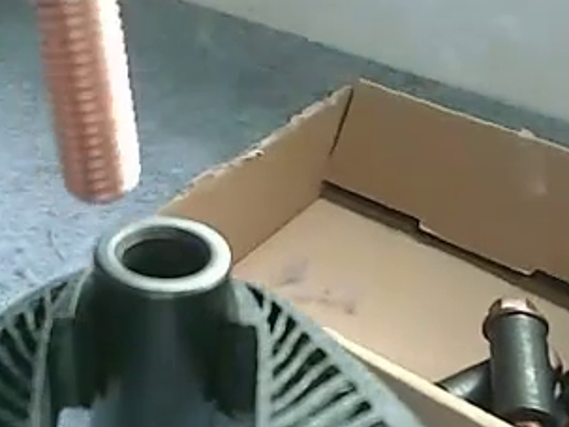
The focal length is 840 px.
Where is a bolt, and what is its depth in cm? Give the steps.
Pixel: (515, 328)
Edges: (490, 374), (550, 366)
Span in pixels = sqrt((550 - 490)^2 + (374 - 366)^2) = 61 px
Actual span ≈ 1.8 cm
Distance = focal length * actual span / span in pixels = 840 * 1.8 / 61 = 24.8 cm
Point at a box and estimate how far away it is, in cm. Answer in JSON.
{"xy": [389, 211], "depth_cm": 37.7}
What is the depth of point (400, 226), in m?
0.368
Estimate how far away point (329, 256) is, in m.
0.351
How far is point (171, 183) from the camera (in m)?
0.402
